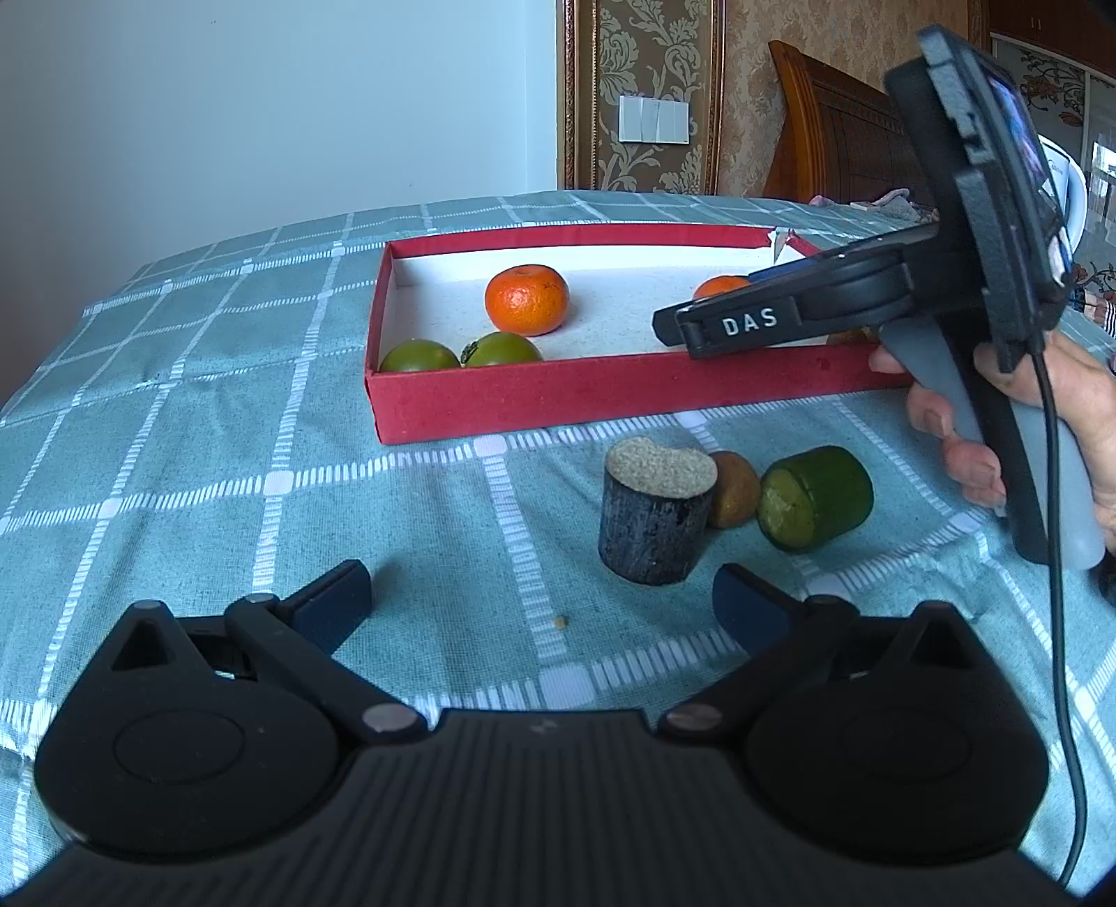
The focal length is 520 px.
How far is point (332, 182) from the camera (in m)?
0.71
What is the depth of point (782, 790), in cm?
4.3
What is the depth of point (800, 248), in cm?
37.0
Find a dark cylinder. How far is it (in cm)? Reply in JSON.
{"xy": [656, 515], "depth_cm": 14.6}
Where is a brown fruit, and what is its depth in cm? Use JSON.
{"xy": [736, 488], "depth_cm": 16.5}
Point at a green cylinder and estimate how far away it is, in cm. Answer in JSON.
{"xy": [815, 499], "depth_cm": 15.1}
